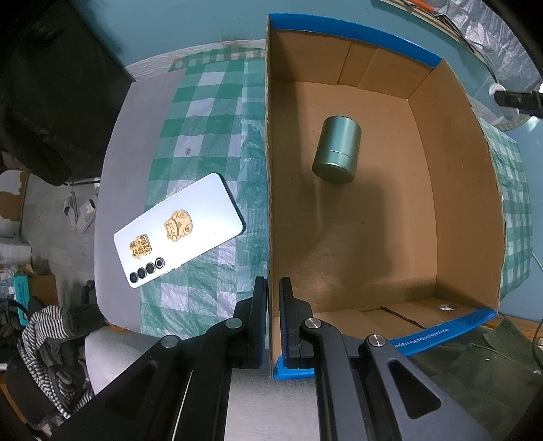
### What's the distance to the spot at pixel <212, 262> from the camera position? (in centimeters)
Roughly 21.3cm.

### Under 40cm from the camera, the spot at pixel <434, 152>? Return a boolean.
True

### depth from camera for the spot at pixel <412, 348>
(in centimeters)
Roughly 10.1cm.

